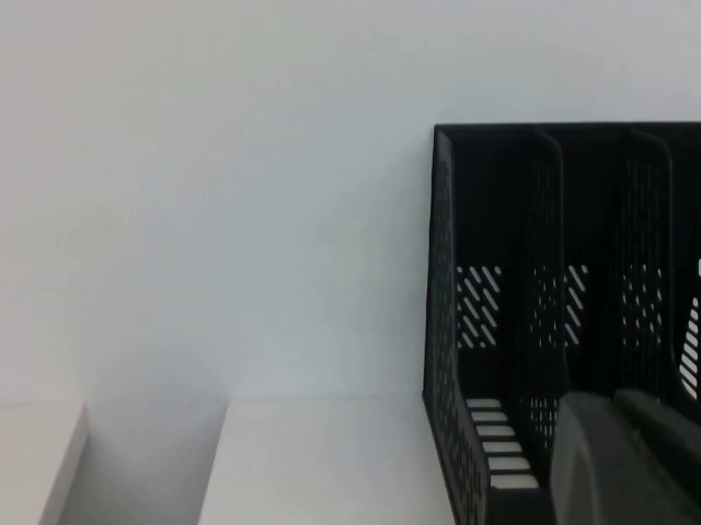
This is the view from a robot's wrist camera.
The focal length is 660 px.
Depth estimate for the surface at (x=520, y=441), please. (in cm) Number only. 62.3
So how much further back is the surface at (x=202, y=397) than the surface at (x=509, y=89), then in cm? Number only. 10.8
Tell me the distance from the viewpoint to the surface at (x=234, y=193). (in cm) Number only. 61.4
Compute the norm of the vector from the surface at (x=509, y=89) to the surface at (x=520, y=431). (in cm) Number only. 31.8
Taking 110 centimetres as the threshold, is the surface at (x=277, y=456) beyond it from the camera? No.
How far does the camera sit from the surface at (x=520, y=431) in cm? Number only. 63.3
